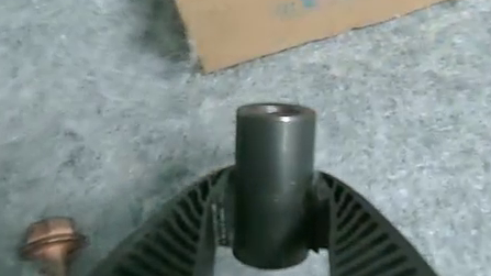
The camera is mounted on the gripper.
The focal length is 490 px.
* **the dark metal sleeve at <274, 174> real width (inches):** 0.8
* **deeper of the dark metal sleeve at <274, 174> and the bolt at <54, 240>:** bolt
